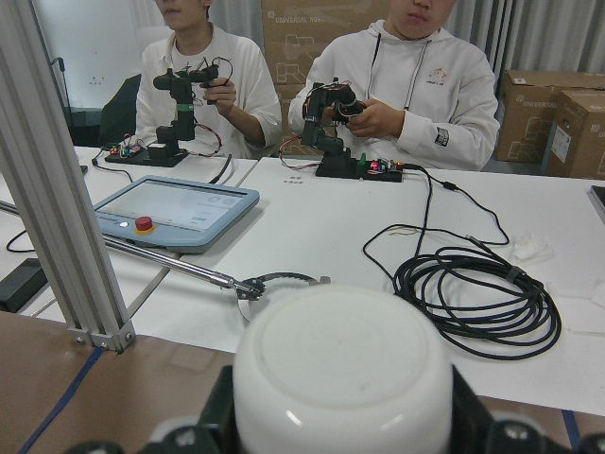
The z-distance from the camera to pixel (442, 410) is 11 cm.
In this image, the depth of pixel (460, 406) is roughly 13 cm.
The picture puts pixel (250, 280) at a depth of 68 cm.
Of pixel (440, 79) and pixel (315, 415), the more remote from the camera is pixel (440, 79).
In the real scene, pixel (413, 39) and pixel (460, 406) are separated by 127 cm, point to point.
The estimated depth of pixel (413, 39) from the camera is 123 cm.
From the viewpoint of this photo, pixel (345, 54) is 130 cm away.
